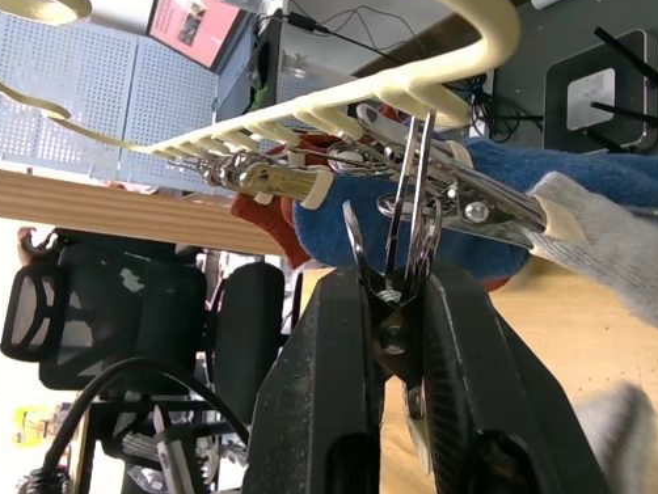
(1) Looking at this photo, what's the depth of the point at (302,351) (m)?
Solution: 0.073
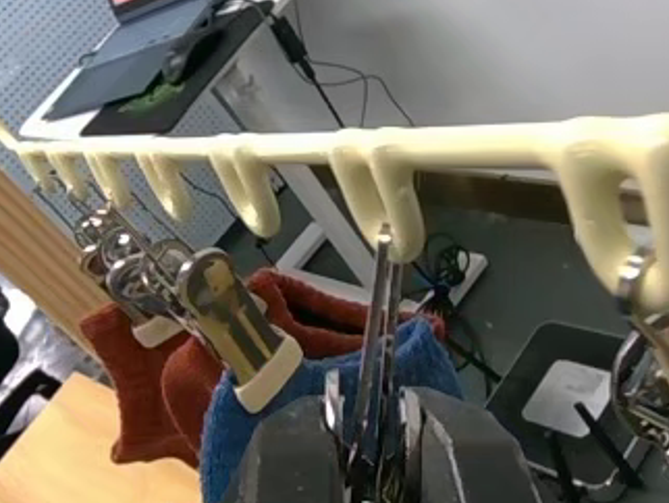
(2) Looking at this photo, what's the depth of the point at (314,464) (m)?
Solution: 0.077
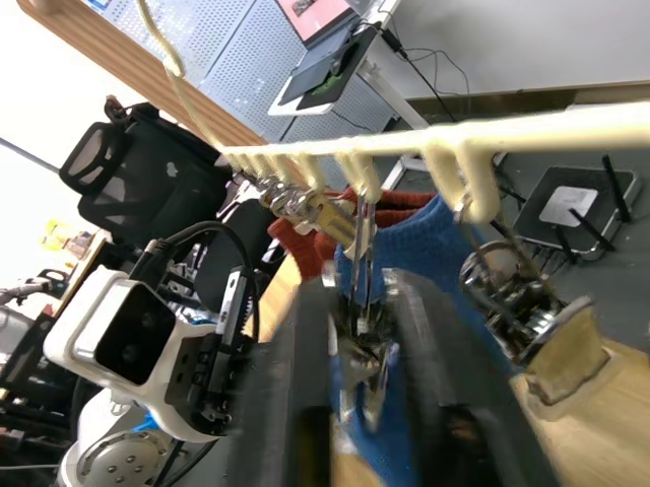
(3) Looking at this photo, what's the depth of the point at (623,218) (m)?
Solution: 0.964
